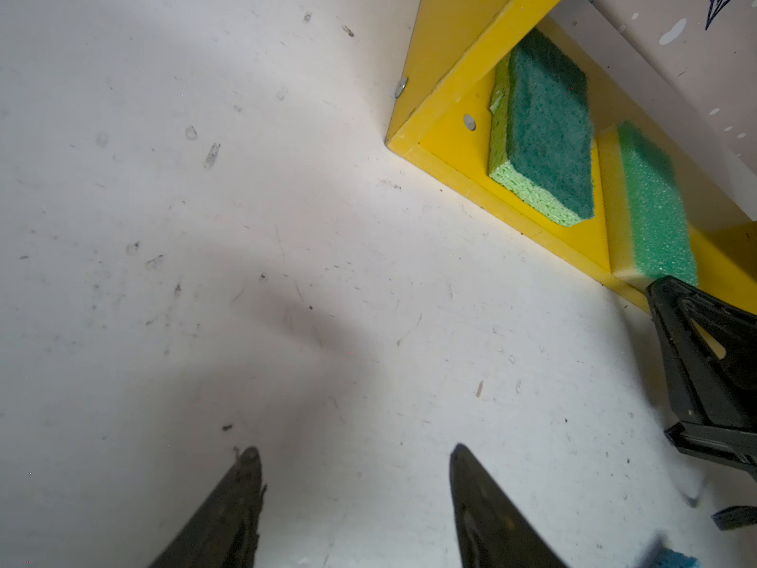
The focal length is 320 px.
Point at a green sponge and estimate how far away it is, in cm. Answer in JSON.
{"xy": [651, 251], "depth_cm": 20.9}
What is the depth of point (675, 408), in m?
0.20
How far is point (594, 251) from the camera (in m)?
0.21
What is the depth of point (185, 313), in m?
0.11
